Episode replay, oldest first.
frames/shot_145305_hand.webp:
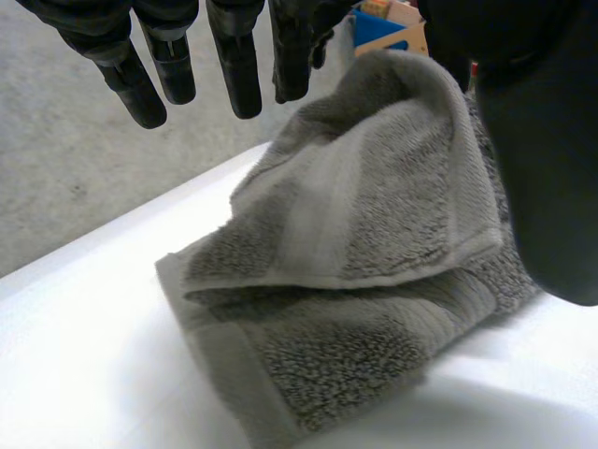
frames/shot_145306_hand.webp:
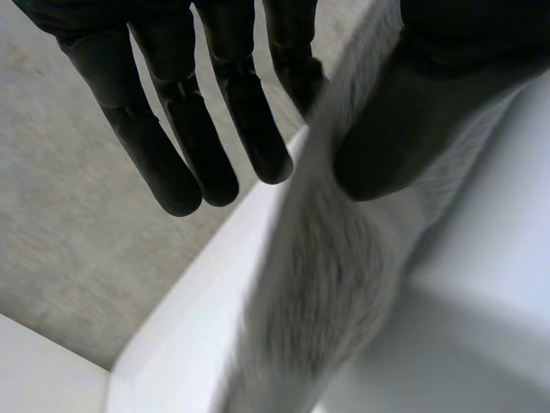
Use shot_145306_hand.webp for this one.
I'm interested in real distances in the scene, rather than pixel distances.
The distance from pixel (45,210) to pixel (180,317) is 280 mm.
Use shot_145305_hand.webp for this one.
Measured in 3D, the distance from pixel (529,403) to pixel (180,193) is 634 mm.
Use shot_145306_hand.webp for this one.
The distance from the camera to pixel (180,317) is 478 mm.
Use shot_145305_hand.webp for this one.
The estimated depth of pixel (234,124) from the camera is 886 mm.
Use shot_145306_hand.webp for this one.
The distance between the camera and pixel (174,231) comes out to 603 mm.
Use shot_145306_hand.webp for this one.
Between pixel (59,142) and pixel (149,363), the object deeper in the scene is pixel (59,142).
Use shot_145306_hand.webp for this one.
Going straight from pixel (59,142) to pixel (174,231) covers 228 mm.
